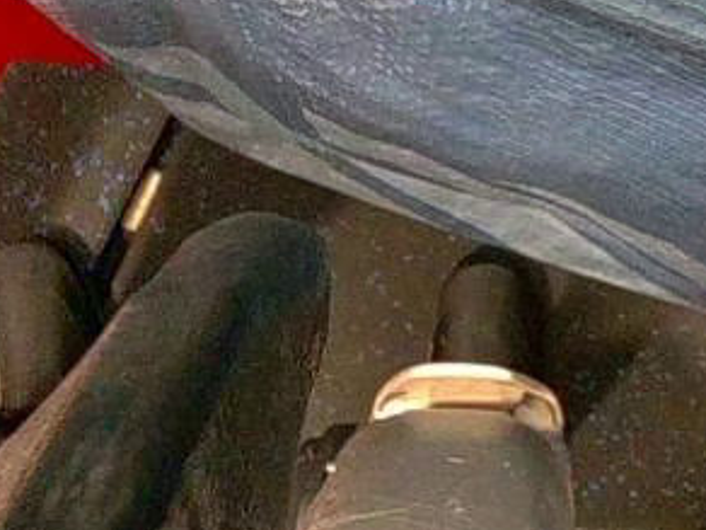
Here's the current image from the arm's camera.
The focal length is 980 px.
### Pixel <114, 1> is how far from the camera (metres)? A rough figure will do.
0.27 metres

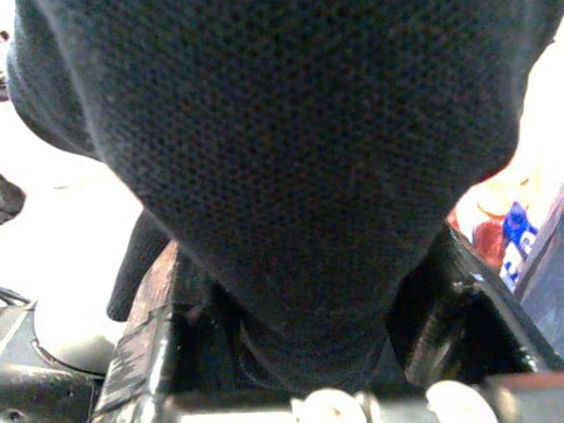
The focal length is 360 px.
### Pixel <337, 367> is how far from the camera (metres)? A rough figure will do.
0.08 metres

